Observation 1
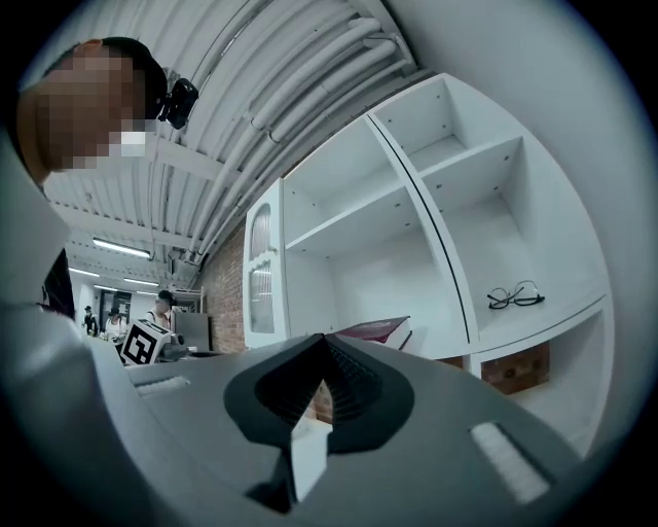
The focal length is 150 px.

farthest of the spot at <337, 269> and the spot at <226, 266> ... the spot at <226, 266>
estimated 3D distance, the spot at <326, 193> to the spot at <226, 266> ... 67.9 inches
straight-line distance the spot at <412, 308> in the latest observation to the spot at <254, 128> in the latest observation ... 51.6 inches
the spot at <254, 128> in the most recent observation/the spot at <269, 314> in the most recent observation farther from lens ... the spot at <254, 128> in the most recent observation
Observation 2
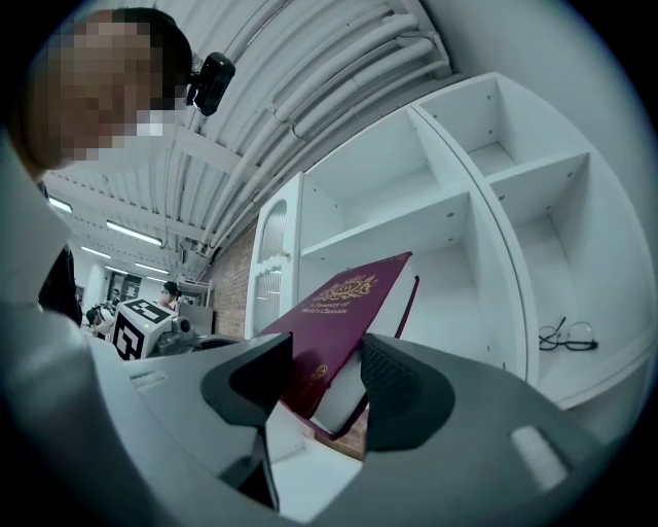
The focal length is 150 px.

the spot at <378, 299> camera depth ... 4.5 inches
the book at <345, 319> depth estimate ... 4.4 inches
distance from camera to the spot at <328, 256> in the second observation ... 15.9 inches
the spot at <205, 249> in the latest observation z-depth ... 97.6 inches
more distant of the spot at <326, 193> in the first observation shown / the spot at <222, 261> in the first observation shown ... the spot at <222, 261> in the first observation shown
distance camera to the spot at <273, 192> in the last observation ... 55.7 inches
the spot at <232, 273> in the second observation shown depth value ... 70.2 inches
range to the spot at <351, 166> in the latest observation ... 18.7 inches
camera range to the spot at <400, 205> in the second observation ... 19.3 inches
